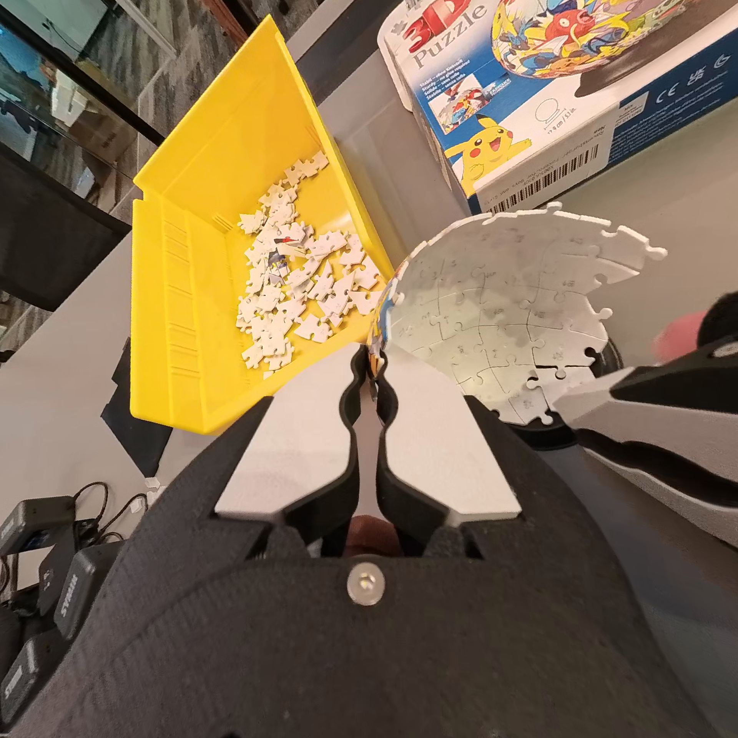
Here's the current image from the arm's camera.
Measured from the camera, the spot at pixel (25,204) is 775mm away.
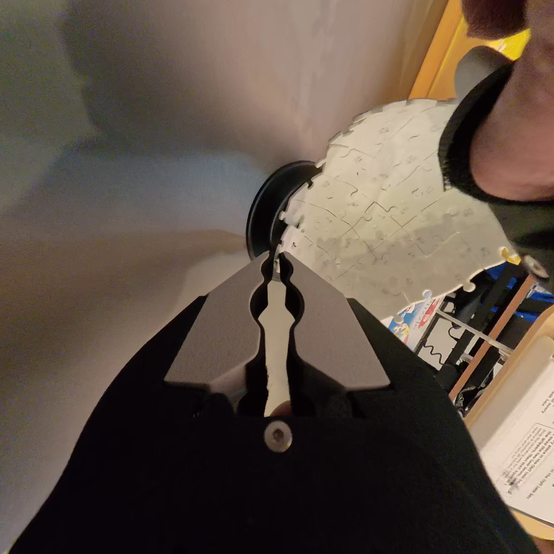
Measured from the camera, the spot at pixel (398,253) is 173mm away.
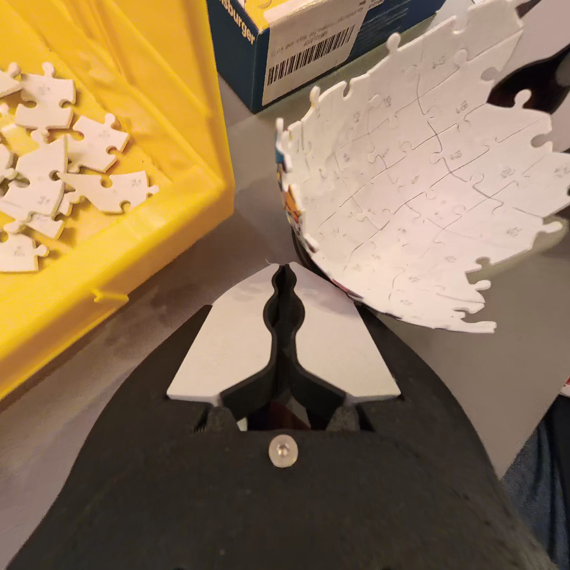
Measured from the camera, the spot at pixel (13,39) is 132mm away.
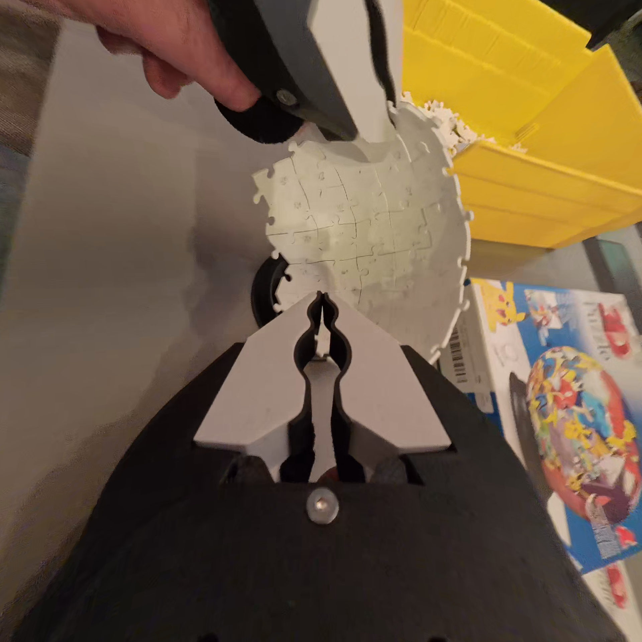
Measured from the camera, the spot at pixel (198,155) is 203mm away.
